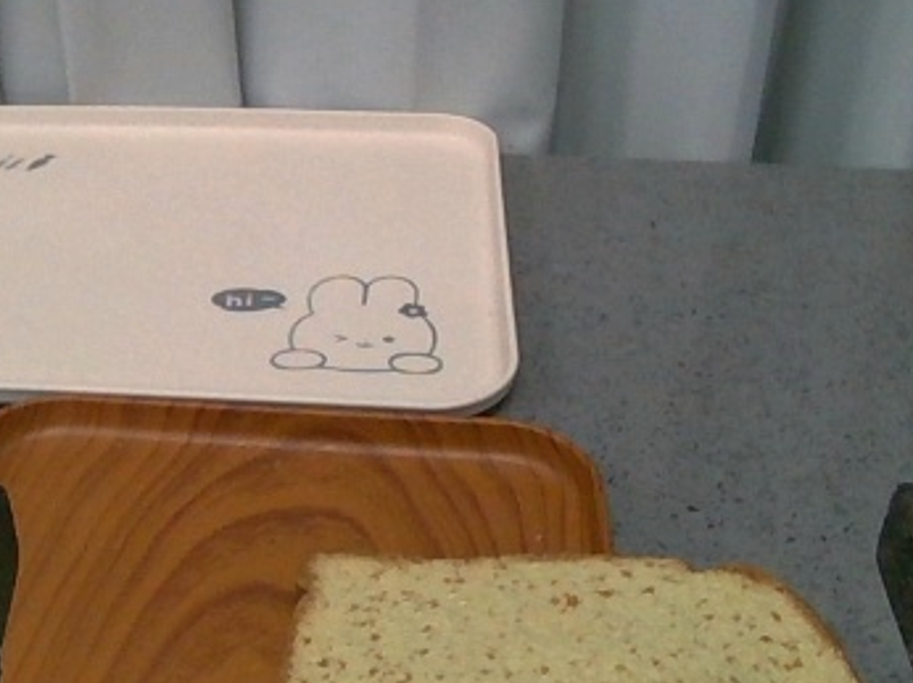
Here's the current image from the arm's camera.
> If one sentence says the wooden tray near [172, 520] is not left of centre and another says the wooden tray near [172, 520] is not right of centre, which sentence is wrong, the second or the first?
the first
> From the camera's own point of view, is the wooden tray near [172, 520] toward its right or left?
left
